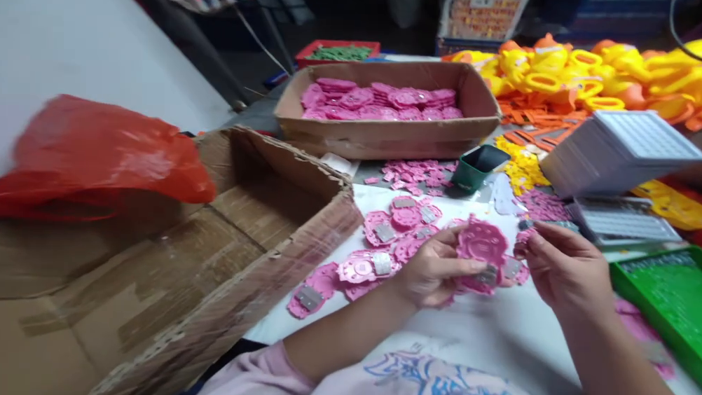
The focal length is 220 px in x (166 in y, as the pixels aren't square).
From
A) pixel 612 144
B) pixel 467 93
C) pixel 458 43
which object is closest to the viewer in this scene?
pixel 612 144

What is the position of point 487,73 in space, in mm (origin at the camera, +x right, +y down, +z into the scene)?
(433, -523, 583)

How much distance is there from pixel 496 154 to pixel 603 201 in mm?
217

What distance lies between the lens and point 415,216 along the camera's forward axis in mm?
387

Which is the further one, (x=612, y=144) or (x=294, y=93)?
(x=294, y=93)

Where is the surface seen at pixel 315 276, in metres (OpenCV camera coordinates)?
(-0.050, 0.161, 0.390)

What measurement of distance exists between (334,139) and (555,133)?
0.55 metres

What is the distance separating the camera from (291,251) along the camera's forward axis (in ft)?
0.94

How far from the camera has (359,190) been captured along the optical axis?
47.3 centimetres

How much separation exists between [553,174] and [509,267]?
0.27m

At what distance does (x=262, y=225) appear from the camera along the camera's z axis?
466 mm

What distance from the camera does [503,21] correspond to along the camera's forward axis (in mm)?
1192

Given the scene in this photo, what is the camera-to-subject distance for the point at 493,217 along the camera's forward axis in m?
0.38

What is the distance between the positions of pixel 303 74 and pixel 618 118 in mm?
640

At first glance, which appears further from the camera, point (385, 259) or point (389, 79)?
point (389, 79)

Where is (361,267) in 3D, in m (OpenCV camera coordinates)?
(0.020, 0.140, 0.364)

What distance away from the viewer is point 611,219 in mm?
306

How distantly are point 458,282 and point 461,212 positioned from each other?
19.6 centimetres

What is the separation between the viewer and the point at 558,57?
16.99 inches

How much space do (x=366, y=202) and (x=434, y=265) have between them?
0.808 feet

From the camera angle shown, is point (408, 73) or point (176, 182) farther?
point (408, 73)

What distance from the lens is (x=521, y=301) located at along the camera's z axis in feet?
1.02

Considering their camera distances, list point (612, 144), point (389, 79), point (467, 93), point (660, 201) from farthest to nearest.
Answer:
point (389, 79), point (467, 93), point (660, 201), point (612, 144)
